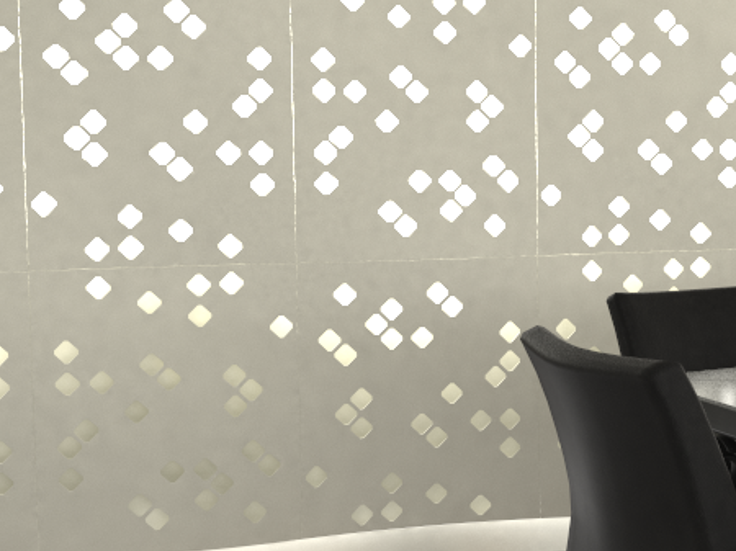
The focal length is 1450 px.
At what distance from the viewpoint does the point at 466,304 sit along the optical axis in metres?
3.47

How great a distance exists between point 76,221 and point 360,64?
2.44 ft

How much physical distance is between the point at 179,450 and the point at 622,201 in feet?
4.12

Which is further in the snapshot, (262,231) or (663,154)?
(663,154)

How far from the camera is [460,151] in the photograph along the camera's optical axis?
345cm

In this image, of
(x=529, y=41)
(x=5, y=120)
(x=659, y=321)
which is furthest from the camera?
(x=529, y=41)

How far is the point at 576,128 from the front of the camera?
3.59 metres

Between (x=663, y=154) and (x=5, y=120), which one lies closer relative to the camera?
(x=5, y=120)

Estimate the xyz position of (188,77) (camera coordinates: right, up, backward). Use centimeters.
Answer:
(-40, 44, -329)

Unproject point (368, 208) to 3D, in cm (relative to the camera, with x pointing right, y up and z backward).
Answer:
(0, 16, -340)

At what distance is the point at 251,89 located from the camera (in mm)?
3394

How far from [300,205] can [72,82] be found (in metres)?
0.57

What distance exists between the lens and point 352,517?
3.51 meters

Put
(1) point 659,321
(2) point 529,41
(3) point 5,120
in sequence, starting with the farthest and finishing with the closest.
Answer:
(2) point 529,41 → (3) point 5,120 → (1) point 659,321

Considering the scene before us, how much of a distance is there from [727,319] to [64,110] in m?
1.55

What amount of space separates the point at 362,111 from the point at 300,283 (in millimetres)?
426

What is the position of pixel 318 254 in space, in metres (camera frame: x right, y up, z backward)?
(-0.11, 0.05, -3.38)

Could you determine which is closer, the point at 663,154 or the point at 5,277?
the point at 5,277

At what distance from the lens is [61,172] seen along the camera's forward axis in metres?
3.25

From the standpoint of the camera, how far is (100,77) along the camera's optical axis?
10.7 ft

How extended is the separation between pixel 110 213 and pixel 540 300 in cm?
104

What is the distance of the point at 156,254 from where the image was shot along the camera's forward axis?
3.32 meters

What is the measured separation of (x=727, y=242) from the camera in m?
3.65
